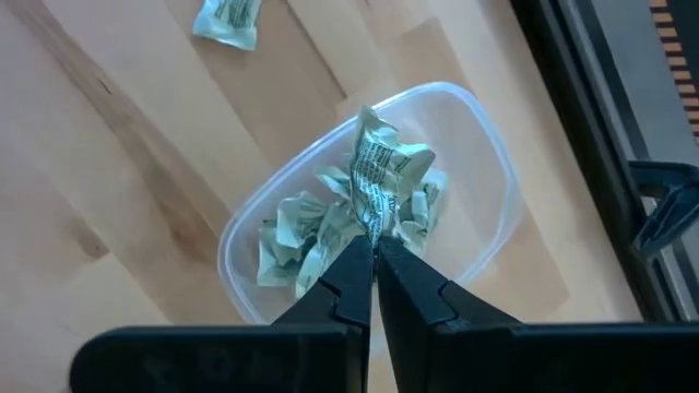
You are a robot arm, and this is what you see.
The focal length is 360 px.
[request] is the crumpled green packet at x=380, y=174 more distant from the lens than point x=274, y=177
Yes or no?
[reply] No.
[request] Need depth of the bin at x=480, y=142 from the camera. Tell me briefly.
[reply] The bin at x=480, y=142 sits about 225 millimeters away.
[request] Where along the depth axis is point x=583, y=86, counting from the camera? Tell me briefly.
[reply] That's 232 millimeters.
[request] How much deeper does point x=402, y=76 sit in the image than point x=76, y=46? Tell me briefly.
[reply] Depth difference is 47 millimeters.
